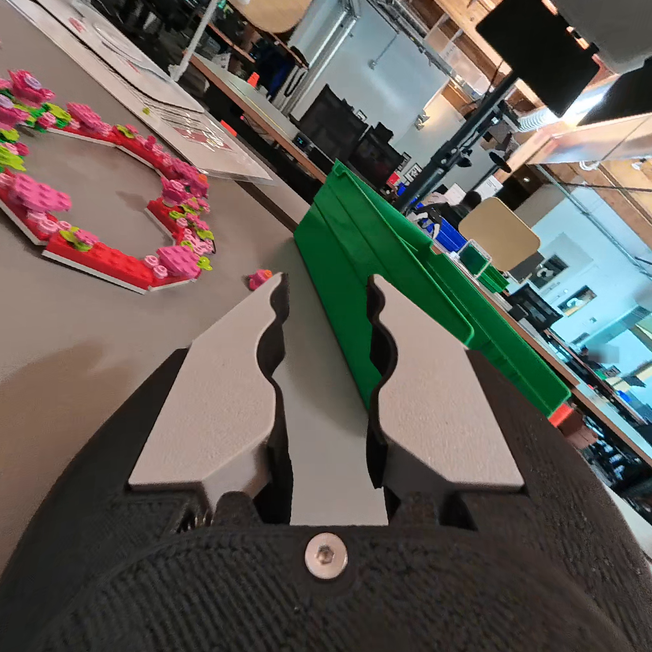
more distant: the wreath at (98, 256) or the spot at (222, 459): wreath at (98, 256)
the wreath at (98, 256) to the spot at (222, 459) straight line (m): 0.159
depth to the spot at (221, 422) (m): 0.076
the spot at (221, 422) / the spot at (417, 178) distance (m): 0.591
more distant of the spot at (632, 131) / the spot at (417, 178): spot at (632, 131)
depth at the spot at (154, 54) (m): 3.691
the spot at (59, 151) depth from viewpoint (m): 0.237
the spot at (172, 35) camera range (m): 4.178
